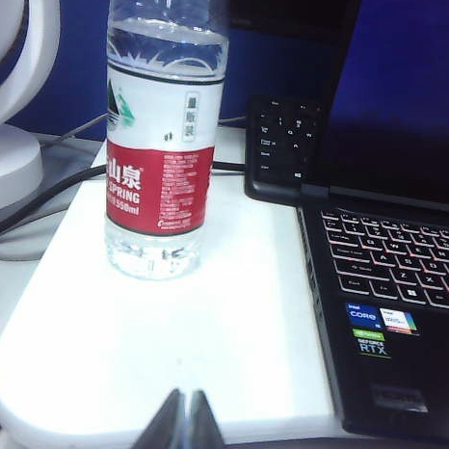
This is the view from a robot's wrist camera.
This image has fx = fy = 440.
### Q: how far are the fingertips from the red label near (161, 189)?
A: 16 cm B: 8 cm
A: 16 cm

